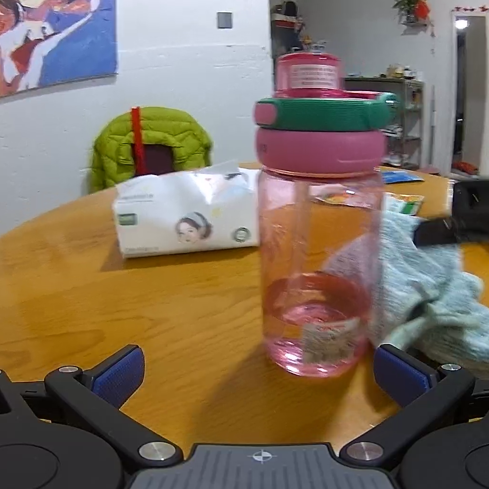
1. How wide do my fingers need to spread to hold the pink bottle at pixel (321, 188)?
6.4 cm
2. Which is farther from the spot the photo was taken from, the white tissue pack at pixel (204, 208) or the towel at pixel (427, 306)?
The white tissue pack
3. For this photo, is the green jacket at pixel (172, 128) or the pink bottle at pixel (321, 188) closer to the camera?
The pink bottle
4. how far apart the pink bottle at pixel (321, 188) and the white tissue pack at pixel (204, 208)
21.6 cm
